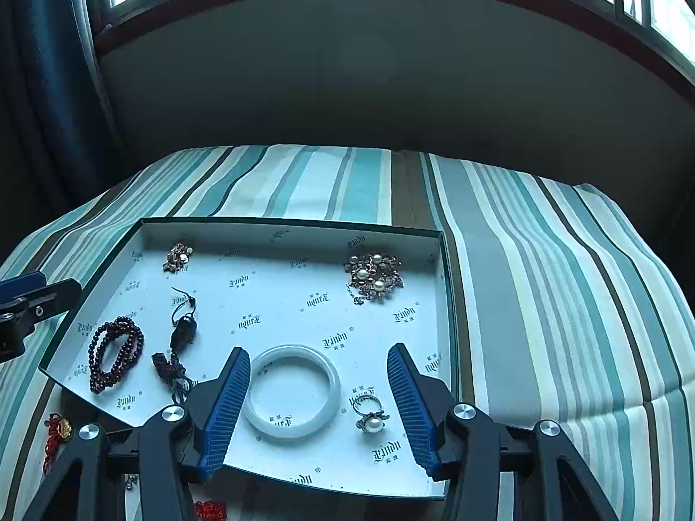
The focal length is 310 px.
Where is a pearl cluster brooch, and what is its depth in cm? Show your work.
Pixel: (373, 274)
Opposite edges: (349, 281), (399, 272)
Size in pixels = sqrt((399 - 349)**2 + (281 - 272)**2) = 51 px
True size ~ 4.4 cm
Distance from the camera = focal length * true size / size in pixels = 310 * 4.4 / 51 = 26.7 cm
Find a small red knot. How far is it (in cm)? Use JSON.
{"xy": [211, 512], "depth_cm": 13.8}
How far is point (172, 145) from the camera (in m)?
0.799
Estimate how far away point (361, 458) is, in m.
0.166
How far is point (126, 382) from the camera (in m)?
0.210
